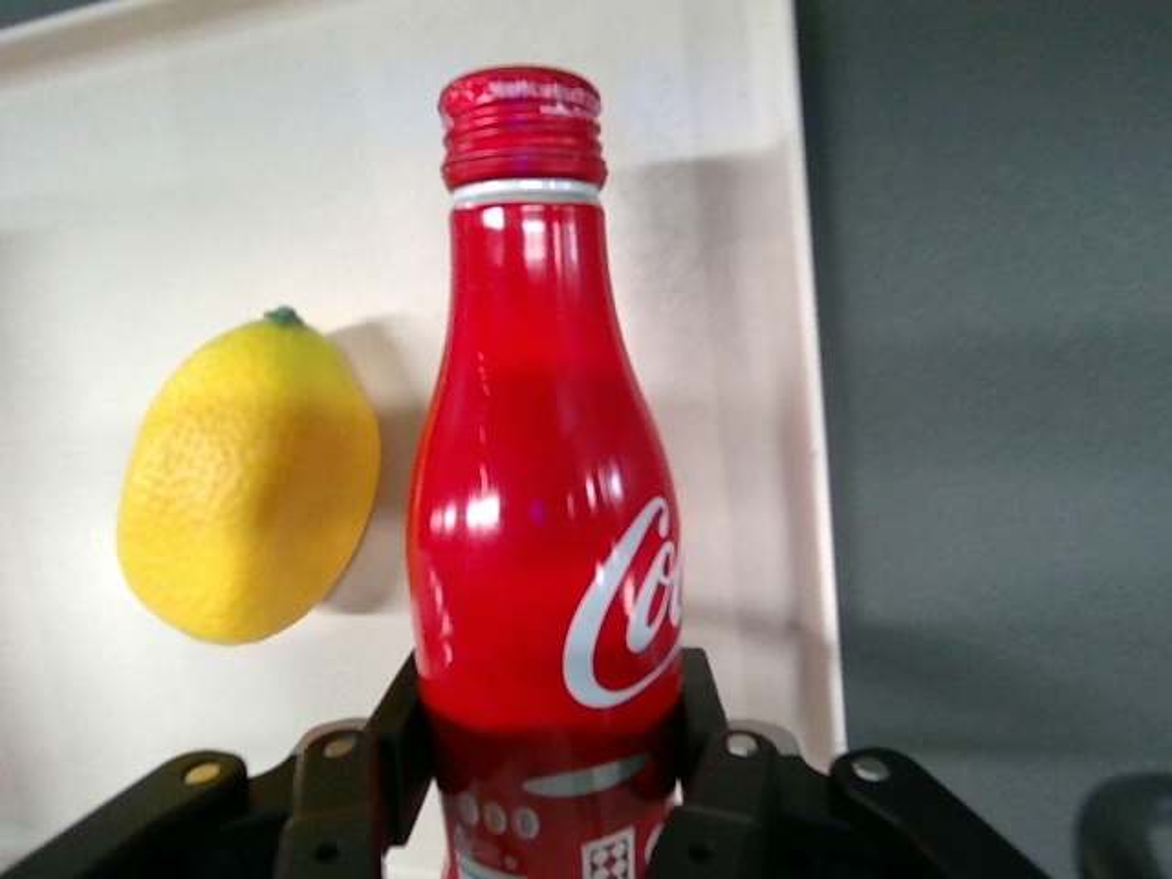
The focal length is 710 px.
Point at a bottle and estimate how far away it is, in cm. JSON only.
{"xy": [542, 520], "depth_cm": 10.8}
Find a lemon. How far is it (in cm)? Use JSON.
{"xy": [249, 486], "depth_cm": 15.2}
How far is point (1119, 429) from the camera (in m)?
0.165
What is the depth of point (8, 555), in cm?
24.4
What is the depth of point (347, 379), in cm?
17.8
